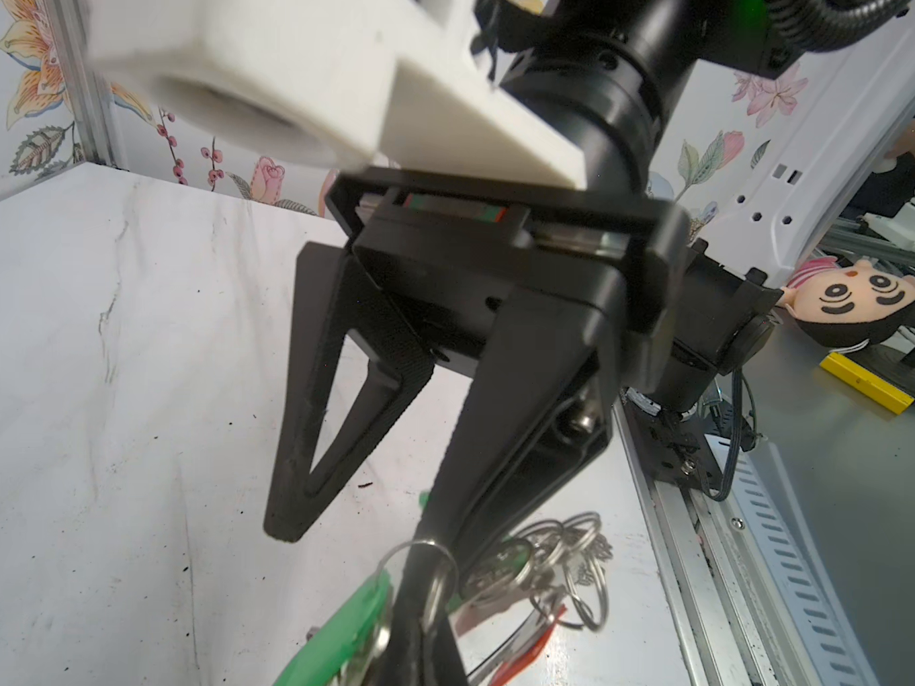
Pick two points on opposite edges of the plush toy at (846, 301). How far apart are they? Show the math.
True size ≈ 11.7 cm
Edge pixels: (830, 347), (862, 259)
Apparent size = √((862 - 830)² + (347 - 259)²) = 94 px
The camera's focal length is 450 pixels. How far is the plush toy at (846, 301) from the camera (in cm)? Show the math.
Depth = focal length × true size / apparent size = 450 × 11.7 / 94 = 56.0 cm
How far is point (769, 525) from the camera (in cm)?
37.5
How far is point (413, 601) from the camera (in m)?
0.09
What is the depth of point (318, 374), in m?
0.13
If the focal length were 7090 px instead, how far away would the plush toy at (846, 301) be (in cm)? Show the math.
Depth = focal length × true size / apparent size = 7090 × 11.7 / 94 = 882.5 cm
